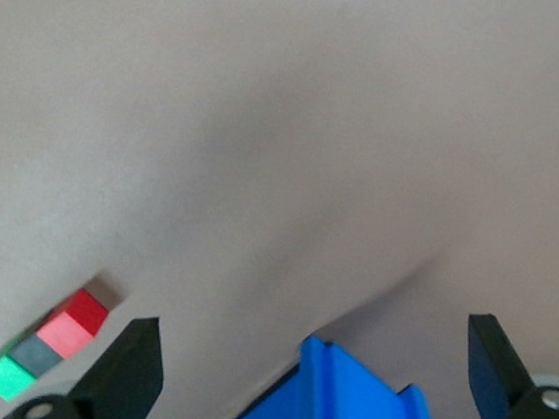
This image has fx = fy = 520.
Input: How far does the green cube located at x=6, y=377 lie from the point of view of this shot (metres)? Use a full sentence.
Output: Along the camera's viewing axis, the green cube located at x=6, y=377 is 0.444m out.
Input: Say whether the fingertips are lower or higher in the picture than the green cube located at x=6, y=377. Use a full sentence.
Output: In the picture, the fingertips appear higher than the green cube located at x=6, y=377.
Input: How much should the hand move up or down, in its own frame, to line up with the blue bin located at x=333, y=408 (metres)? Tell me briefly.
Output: Move the gripper 0.186m down.
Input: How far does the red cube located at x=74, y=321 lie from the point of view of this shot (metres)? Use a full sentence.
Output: Along the camera's viewing axis, the red cube located at x=74, y=321 is 0.437m out.
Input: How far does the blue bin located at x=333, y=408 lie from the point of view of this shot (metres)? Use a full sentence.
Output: Along the camera's viewing axis, the blue bin is 0.412m out.
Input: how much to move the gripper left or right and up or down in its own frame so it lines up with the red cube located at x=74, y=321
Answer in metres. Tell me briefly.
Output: Move 0.219m left and 0.129m down.
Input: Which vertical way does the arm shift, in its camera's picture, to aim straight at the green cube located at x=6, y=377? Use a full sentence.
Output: To be aimed dead at the green cube located at x=6, y=377, I should move in my camera view down.
